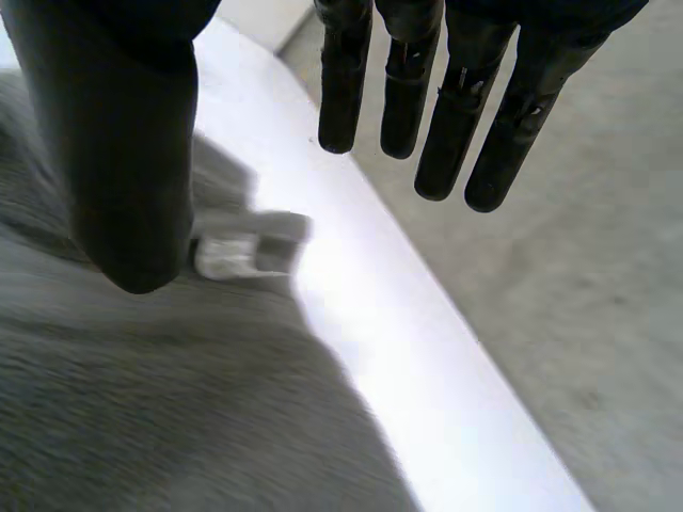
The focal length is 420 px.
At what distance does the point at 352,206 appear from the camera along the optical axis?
57.9 cm

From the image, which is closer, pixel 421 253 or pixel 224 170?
pixel 224 170

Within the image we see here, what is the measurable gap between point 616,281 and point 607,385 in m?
0.123

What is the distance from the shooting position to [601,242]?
503 millimetres

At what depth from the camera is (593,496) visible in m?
0.486

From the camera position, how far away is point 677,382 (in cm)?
45.3

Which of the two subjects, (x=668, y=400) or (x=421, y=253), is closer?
(x=668, y=400)

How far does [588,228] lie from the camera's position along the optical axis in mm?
512

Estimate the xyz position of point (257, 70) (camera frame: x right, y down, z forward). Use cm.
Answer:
(-13.2, -29.9, 68.9)

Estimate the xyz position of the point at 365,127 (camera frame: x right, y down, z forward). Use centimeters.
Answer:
(4.7, -21.1, 71.0)

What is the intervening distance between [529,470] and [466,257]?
273mm

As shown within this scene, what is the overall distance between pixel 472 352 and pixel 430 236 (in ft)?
0.595

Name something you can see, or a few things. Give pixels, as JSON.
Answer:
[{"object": "small pale label", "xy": [226, 256]}]

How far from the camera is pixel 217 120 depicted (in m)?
0.478

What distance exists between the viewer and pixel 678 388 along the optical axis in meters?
0.452

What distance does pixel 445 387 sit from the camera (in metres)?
0.432

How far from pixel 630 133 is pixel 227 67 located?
1.761ft
